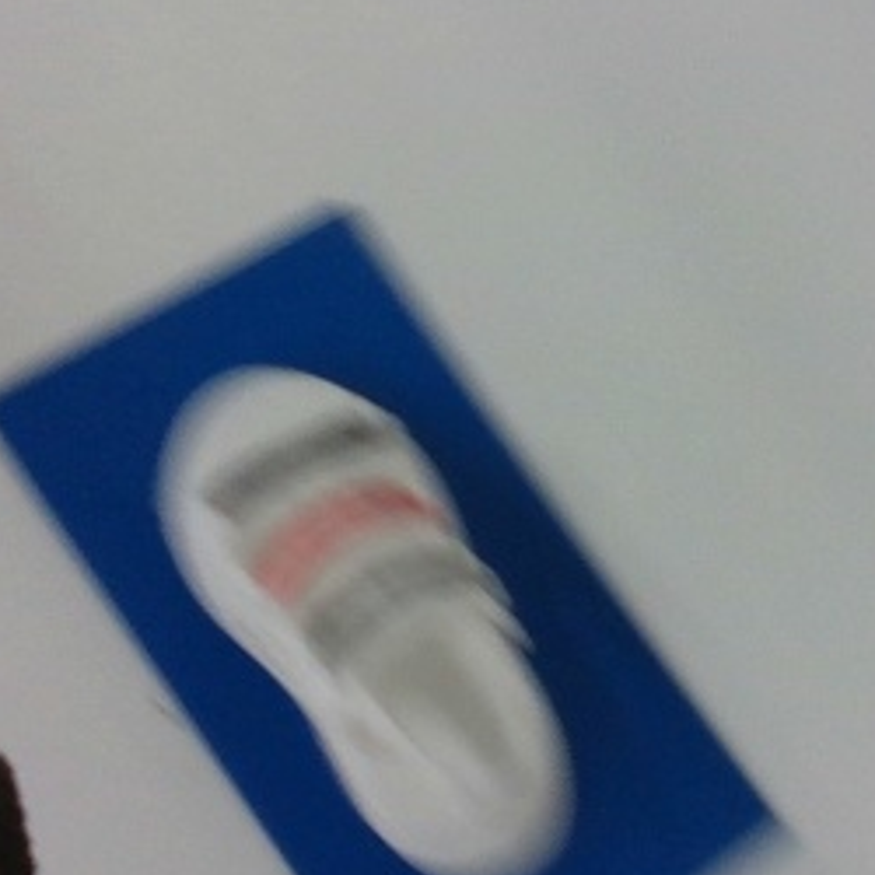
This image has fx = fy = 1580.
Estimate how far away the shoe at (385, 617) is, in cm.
34.8
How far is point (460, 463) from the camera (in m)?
0.406
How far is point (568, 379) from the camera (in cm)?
42.1
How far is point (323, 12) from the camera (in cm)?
42.7
